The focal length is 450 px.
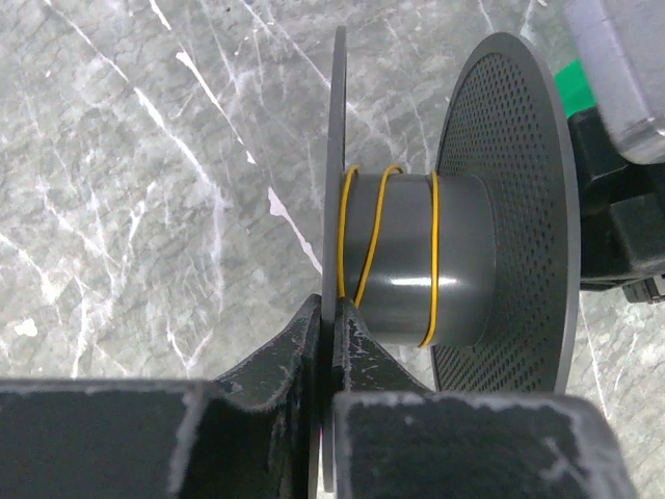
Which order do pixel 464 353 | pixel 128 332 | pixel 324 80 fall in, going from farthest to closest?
1. pixel 324 80
2. pixel 128 332
3. pixel 464 353

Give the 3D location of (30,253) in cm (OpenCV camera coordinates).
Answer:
(-19.6, 0.2, 29.7)

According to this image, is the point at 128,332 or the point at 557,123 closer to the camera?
the point at 557,123

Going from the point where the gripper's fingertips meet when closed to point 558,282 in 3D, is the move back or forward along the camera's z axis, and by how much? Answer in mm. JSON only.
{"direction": "back", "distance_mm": 27}

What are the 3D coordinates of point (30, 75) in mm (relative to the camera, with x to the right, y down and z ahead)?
(-201, -116, 305)

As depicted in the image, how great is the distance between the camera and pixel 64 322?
0.296 meters

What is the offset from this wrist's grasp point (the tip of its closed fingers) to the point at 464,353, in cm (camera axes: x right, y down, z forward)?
(5.6, 2.6, 3.7)

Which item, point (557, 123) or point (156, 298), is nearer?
point (557, 123)

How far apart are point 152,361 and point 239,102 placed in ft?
0.608

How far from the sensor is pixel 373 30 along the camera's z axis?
32.9 centimetres

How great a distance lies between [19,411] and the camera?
3.4 cm

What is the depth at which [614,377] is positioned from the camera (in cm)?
32.7

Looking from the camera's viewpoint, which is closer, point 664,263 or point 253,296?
point 664,263

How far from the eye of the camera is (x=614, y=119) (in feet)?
0.296

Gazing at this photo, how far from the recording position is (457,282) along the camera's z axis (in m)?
0.169

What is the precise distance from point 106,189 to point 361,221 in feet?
0.695

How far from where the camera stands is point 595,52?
0.090 meters

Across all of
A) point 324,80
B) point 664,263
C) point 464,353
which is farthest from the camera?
point 324,80

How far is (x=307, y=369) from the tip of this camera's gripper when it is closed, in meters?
0.064

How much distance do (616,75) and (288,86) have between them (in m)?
0.262

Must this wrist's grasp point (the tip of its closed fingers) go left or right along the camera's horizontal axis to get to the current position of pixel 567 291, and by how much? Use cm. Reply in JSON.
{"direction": "right", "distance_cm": 6.3}

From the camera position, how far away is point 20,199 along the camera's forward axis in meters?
0.299

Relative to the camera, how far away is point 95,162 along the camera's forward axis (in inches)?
12.01

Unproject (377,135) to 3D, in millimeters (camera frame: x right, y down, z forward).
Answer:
(33, -82, 324)

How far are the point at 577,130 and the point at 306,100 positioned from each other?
223mm

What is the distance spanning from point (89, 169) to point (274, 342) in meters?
0.262

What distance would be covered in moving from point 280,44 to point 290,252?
14.9cm
